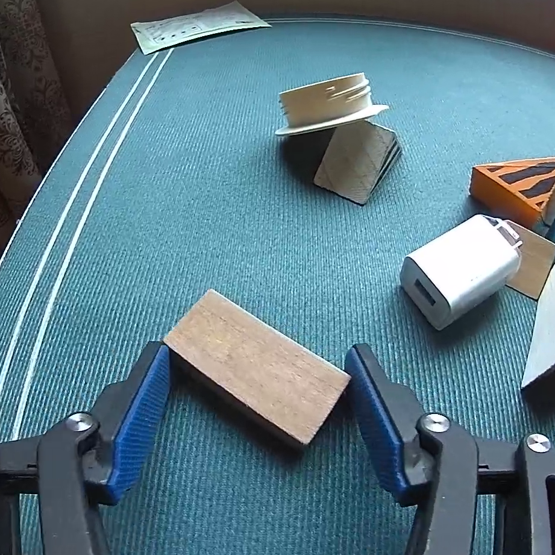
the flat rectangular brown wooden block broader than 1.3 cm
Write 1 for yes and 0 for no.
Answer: 1
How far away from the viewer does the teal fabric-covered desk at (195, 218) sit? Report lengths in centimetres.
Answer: 17.7 cm.
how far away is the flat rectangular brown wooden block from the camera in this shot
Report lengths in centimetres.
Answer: 11.3 cm.
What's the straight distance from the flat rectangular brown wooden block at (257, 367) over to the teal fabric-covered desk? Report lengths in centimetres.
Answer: 8.8 cm.
